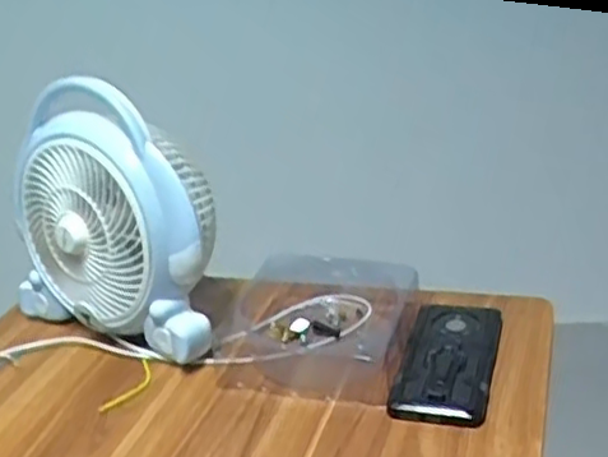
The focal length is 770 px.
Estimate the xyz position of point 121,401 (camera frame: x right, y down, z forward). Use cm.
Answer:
(-17.0, 16.1, 72.0)

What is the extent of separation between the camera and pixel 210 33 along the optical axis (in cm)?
119.7

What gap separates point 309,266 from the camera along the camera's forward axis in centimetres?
87.6

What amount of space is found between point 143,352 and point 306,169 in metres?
0.320

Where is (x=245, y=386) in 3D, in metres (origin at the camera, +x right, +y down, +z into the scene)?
(-0.055, 0.148, 0.725)

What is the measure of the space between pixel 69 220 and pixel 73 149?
71 mm

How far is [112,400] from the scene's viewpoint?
2.353 feet

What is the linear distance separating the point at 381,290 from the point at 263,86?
382 mm

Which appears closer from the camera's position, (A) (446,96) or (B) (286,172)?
(A) (446,96)

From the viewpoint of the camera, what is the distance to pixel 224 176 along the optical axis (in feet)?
3.843

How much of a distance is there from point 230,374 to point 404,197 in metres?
0.258

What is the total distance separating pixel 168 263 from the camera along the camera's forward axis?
2.446 ft

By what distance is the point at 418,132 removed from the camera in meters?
0.657

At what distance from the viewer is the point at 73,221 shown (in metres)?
0.774

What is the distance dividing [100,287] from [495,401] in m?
0.400

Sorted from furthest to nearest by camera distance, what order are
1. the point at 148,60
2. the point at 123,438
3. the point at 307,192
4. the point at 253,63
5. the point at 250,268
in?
the point at 148,60 > the point at 250,268 > the point at 253,63 > the point at 307,192 > the point at 123,438

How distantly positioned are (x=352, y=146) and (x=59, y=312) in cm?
37.1

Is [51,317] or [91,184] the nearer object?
[91,184]

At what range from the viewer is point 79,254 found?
0.782 metres

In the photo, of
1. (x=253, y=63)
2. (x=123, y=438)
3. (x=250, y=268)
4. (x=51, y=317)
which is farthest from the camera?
(x=250, y=268)

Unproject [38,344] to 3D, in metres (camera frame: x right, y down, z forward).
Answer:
(-0.285, 0.124, 0.831)

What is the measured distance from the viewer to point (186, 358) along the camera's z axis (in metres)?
0.749
